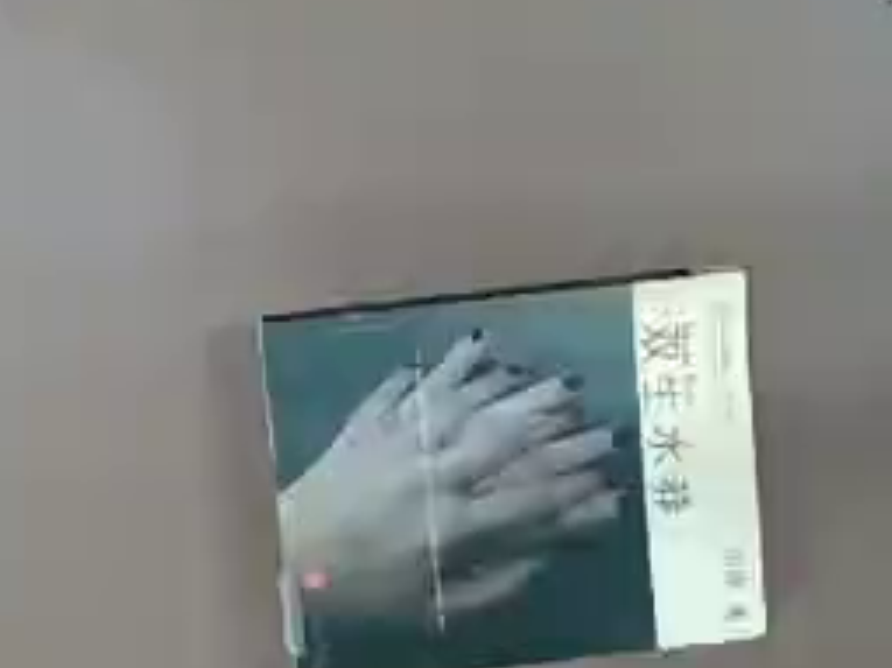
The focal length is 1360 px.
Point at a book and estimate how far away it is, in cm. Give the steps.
Pixel: (508, 470)
Endpoints: (279, 502), (752, 456)
Apparent size = √((752 - 279)² + (502 - 456)²) = 475 px
True size ≈ 20.8 cm
Depth = focal length · true size / apparent size = 1360 · 20.8 / 475 = 59.6 cm
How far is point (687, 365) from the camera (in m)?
0.59
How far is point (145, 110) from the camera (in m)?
0.59
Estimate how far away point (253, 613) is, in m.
0.63
